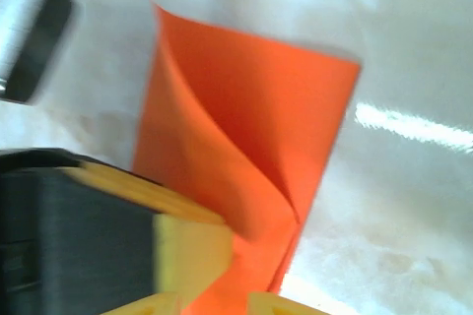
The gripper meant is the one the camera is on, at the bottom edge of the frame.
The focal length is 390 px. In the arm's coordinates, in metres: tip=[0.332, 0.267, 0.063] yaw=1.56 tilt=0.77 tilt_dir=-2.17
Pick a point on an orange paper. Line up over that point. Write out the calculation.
Orange paper: at (243, 114)
Where the gripper would land: (311, 256)
Gap right in the picture ≈ -0.027 m
Gap up in the picture ≈ 0.051 m
Picture right, in the arm's axes = (cos(yaw), sin(yaw)) = (cos(1.56), sin(1.56)) = (0.011, 1.000)
Picture up, in the arm's axes = (-sin(yaw), cos(yaw)) = (-1.000, 0.011)
Move = gap right * picture right + gap up * picture up = -0.027 * (0.011, 1.000) + 0.051 * (-1.000, 0.011) = (-0.051, -0.026) m
Goal = tip + move = (0.332, 0.267) + (-0.051, -0.026) = (0.281, 0.241) m
Distance to move = sqrt((-0.051)^2 + (-0.026)^2) = 0.057 m
Lined up before the move (within 0.02 m)? 0.057 >= 0.02, so no
